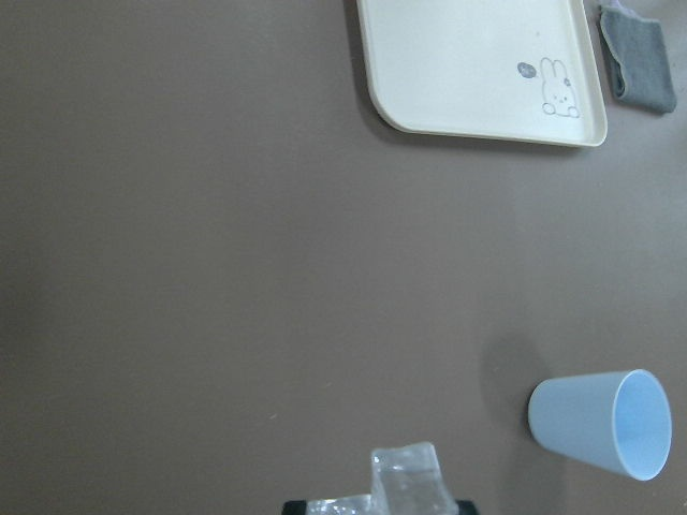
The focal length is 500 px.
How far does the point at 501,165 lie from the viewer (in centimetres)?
45.6

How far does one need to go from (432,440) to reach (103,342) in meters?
0.234

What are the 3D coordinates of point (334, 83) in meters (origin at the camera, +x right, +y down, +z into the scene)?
(-0.007, -0.133, 0.374)

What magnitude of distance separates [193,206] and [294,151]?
0.083 metres

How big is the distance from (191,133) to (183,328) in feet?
0.396

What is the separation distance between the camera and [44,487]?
24.4 centimetres

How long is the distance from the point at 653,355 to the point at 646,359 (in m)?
0.014

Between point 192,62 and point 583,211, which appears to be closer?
point 192,62

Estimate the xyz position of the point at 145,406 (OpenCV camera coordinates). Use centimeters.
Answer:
(-10.8, 8.0, 27.3)

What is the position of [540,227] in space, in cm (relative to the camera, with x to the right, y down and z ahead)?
(18.4, -3.0, 46.9)

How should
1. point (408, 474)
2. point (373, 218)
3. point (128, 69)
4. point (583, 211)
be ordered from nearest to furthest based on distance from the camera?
1. point (408, 474)
2. point (128, 69)
3. point (373, 218)
4. point (583, 211)

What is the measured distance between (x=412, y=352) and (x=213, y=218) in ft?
0.568

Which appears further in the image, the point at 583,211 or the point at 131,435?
the point at 583,211

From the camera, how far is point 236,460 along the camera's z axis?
29.3 cm

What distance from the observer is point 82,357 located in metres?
0.261

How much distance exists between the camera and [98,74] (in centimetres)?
28.8

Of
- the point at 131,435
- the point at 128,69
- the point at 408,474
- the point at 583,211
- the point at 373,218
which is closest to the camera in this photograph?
the point at 408,474

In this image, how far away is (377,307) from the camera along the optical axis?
361 mm

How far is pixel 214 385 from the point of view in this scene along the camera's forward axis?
0.962ft

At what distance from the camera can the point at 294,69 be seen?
357 millimetres

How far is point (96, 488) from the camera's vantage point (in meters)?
0.255

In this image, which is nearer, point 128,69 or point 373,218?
point 128,69

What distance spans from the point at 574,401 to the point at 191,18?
15.19 inches
